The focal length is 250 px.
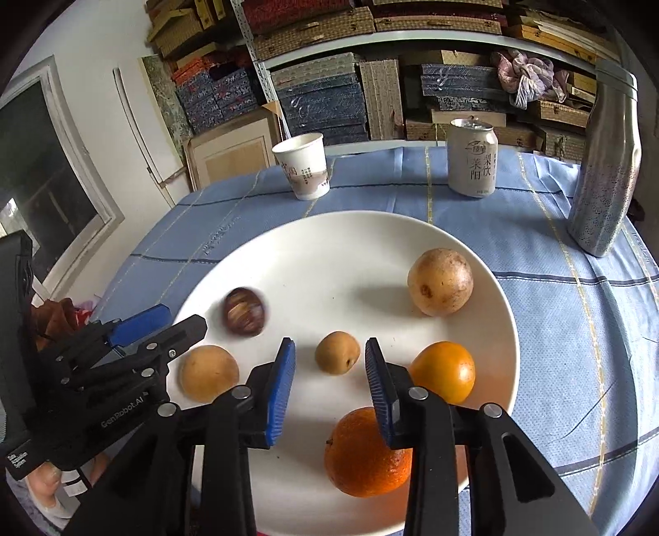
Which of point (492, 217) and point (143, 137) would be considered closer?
point (492, 217)

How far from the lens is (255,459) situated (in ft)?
0.420

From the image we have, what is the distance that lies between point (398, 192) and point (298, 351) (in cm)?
23.9

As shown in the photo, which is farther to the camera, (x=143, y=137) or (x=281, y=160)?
(x=143, y=137)

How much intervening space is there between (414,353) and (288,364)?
0.307ft

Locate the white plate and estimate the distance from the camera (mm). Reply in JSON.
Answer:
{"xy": [473, 264], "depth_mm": 159}

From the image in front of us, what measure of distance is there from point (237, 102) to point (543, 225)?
142.4 centimetres

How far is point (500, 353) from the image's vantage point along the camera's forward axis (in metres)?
0.119

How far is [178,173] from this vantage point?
1.210 metres

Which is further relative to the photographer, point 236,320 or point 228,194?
point 228,194

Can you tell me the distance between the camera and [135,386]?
0.261 feet

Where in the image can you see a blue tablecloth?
[577, 330]

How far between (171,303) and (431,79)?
115.3 centimetres

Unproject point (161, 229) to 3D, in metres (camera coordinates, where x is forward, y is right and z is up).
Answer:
(0.433, -0.352, 0.106)

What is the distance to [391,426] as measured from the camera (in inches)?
2.49

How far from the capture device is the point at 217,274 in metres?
0.222

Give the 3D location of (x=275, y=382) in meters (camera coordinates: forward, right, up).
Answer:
(0.082, -0.020, -0.035)

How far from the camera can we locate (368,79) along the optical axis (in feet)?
2.743

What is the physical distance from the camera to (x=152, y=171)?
1048 millimetres
